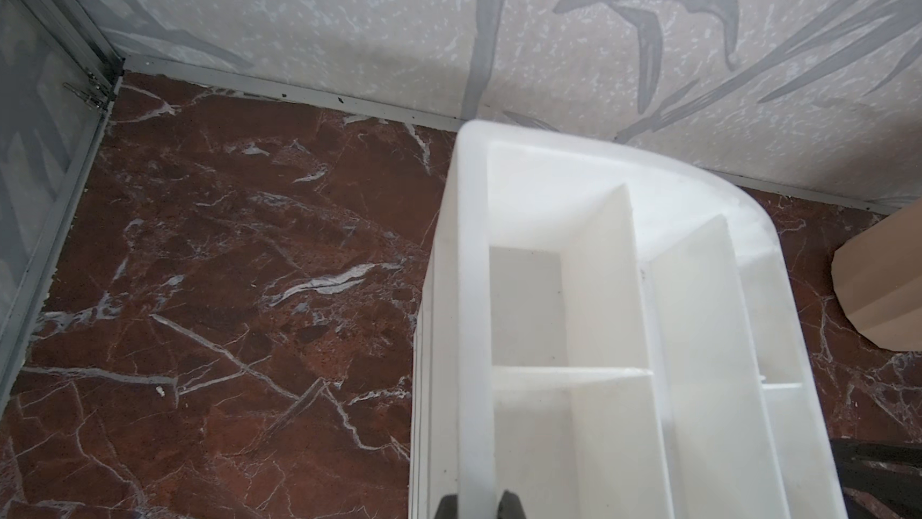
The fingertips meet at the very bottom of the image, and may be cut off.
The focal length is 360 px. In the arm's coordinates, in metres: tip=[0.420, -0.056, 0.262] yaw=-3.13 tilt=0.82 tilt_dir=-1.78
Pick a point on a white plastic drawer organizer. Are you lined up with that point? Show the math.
White plastic drawer organizer: pixel (631, 260)
Going straight down, the gripper lands at: (481, 513)
Error right in the image: about 0.058 m
Error up in the image: about 0.076 m
Image right, in the arm's axes = (cos(yaw), sin(yaw)) = (cos(-3.13), sin(-3.13)) = (-1.000, -0.012)
Image up, in the arm's axes = (-sin(yaw), cos(yaw)) = (0.012, -1.000)
Move = error right * image right + error up * image up = 0.058 * (-1.000, -0.012) + 0.076 * (0.012, -1.000) = (-0.057, -0.077) m
New position = tip + move = (0.420, -0.056) + (-0.057, -0.077) = (0.363, -0.133) m
Length of the move = sqrt((-0.057)^2 + (-0.077)^2) = 0.096 m
Lined up (within 0.02 m)? 0.096 >= 0.02, so no
